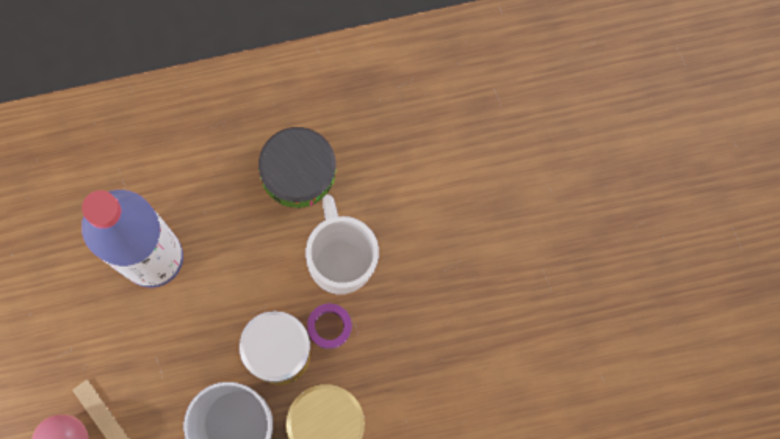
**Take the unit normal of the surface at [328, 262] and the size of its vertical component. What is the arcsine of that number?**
Approx. 90°

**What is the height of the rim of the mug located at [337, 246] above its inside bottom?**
Approx. 3 in

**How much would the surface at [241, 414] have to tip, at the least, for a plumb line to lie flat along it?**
Approx. 90°

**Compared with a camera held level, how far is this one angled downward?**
Approx. 75°

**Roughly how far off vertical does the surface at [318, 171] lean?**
Approx. 90°

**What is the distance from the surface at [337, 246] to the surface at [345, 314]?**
Approx. 3 in

